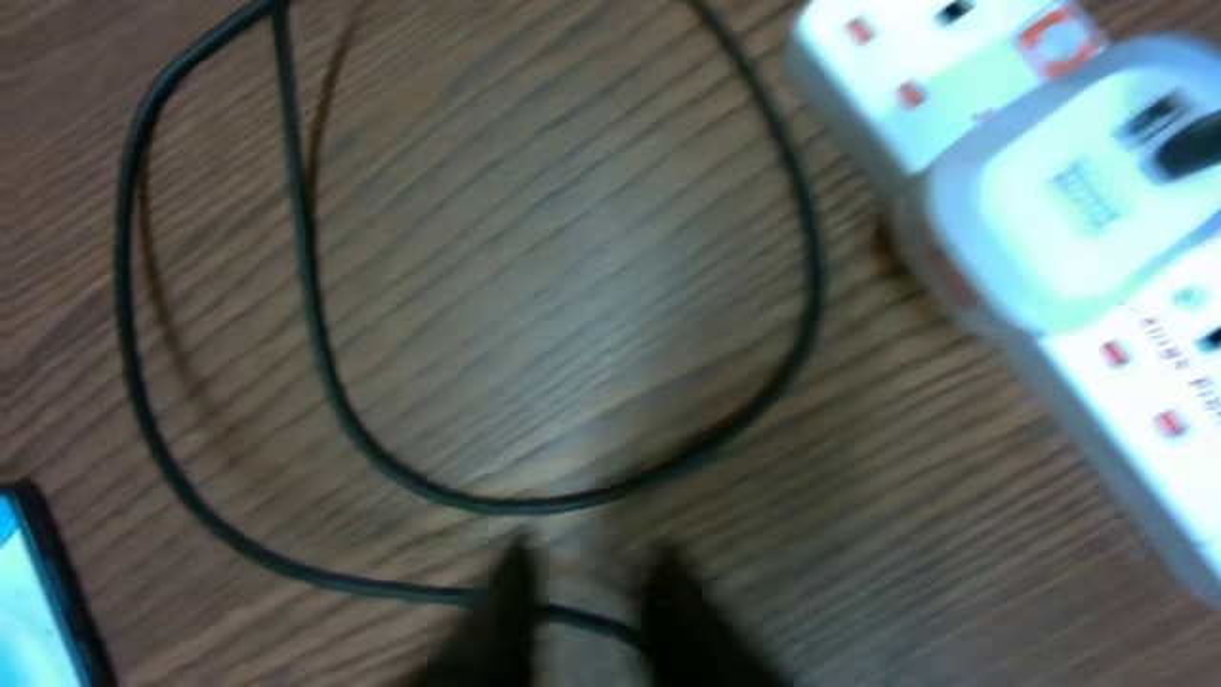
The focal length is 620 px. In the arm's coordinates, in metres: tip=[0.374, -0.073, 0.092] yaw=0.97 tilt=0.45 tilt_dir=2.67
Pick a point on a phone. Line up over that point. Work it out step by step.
Phone: pixel (52, 651)
Where the gripper would land: (626, 457)
Error right in the picture ~ -0.187 m
Error up in the picture ~ -0.065 m
Picture right, in the arm's axes = (cos(yaw), sin(yaw)) = (cos(0.97), sin(0.97)) = (0.565, 0.825)
Picture up, in the arm's axes = (-sin(yaw), cos(yaw)) = (-0.825, 0.565)
Move = error right * picture right + error up * picture up = -0.187 * (0.565, 0.825) + (-0.065) * (-0.825, 0.565) = (-0.052, -0.191) m
New position = tip + move = (0.374, -0.073) + (-0.052, -0.191) = (0.322, -0.264) m
Distance to move = sqrt((-0.052)**2 + (-0.191)**2) = 0.198 m
Lined up before the move (within 0.02 m)? 0.198 >= 0.02, so no
